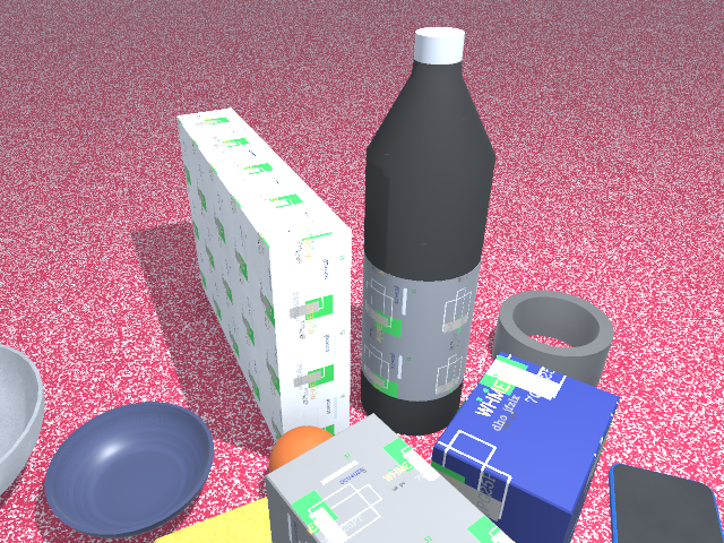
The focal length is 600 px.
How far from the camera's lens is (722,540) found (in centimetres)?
42.9

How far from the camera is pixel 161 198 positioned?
878 mm

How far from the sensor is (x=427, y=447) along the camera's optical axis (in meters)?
0.499

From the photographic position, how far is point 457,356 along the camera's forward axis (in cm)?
47.8

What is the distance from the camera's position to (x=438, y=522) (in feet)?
0.821

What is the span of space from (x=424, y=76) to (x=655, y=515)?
1.133ft

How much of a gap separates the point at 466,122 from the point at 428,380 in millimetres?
201

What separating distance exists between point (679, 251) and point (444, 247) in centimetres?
49.1

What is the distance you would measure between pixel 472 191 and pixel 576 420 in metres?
0.155

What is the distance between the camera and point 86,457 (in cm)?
46.1

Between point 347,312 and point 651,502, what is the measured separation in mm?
260

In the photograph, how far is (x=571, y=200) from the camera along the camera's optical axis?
887mm

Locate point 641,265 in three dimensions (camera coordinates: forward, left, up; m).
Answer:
(0.743, -0.332, 0.007)

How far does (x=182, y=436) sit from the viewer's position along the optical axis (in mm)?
482

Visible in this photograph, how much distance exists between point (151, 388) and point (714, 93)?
131.1 cm

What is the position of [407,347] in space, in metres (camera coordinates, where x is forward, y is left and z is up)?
(0.459, -0.034, -0.058)

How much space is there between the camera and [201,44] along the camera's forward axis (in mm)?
1722

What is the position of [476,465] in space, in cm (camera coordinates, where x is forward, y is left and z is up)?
(29.0, -5.4, -9.2)
